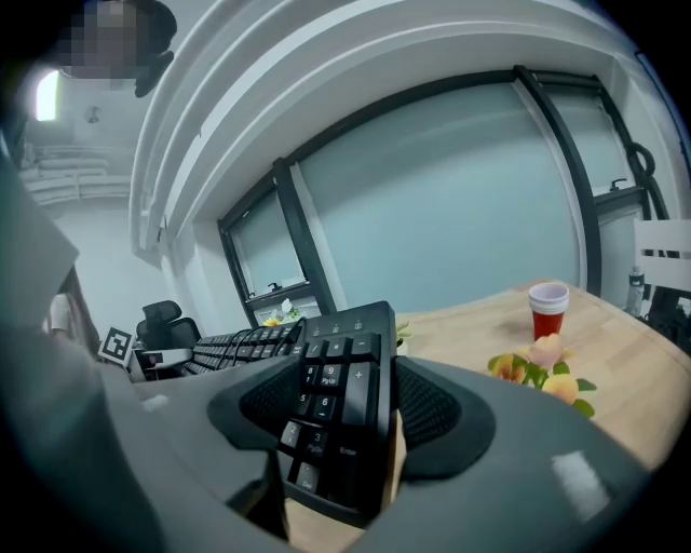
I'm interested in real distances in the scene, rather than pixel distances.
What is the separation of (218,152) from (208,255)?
0.851m

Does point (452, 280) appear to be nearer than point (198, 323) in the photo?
Yes

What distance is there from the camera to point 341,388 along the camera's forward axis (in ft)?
0.309

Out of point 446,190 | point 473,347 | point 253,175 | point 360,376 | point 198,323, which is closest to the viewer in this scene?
point 360,376

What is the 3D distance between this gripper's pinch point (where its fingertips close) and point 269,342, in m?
0.071

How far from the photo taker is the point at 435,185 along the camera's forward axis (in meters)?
0.692

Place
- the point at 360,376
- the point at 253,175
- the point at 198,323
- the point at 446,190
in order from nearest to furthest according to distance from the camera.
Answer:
1. the point at 360,376
2. the point at 446,190
3. the point at 253,175
4. the point at 198,323

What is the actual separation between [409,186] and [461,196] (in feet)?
0.865

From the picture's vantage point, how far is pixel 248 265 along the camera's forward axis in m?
1.366

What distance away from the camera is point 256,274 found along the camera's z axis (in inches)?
53.18

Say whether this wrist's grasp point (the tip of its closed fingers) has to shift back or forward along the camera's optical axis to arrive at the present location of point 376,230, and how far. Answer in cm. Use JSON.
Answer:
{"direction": "forward", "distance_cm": 76.4}

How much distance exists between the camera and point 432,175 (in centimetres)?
68.6

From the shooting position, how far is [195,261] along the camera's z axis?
3.701 feet

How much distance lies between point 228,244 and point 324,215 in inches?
40.72

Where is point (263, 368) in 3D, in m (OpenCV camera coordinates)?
(-0.047, 0.053, 0.079)

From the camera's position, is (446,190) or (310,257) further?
(310,257)

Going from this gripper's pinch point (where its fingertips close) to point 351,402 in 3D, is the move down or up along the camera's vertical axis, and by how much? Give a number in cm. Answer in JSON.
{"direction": "down", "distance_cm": 2.6}

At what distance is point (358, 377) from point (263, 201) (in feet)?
4.513

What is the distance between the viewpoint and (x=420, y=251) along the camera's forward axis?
2.621ft

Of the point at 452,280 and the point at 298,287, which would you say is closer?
the point at 452,280

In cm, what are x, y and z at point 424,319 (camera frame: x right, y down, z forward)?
(24.0, 13.7, 46.4)

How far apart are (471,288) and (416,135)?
0.853m

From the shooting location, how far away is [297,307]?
3.977 feet

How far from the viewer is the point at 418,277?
83.3 cm

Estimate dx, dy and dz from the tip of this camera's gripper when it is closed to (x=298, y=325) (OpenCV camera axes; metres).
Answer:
(-0.035, -0.008, 0.030)

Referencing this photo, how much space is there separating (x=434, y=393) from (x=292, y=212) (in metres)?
1.061

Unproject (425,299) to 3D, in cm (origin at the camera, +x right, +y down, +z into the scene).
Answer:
(43.7, 13.8, 84.3)
